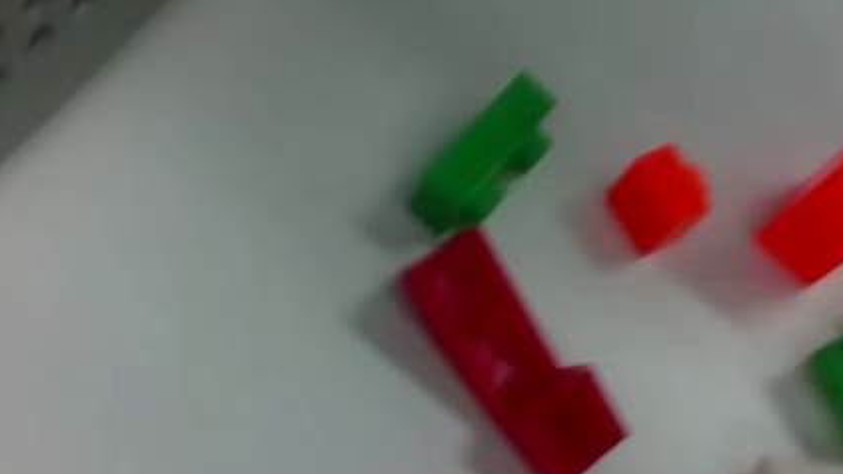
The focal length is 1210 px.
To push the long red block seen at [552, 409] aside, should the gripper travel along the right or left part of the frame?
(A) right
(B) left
A
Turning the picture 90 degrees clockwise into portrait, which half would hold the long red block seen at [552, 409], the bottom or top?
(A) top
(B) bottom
B
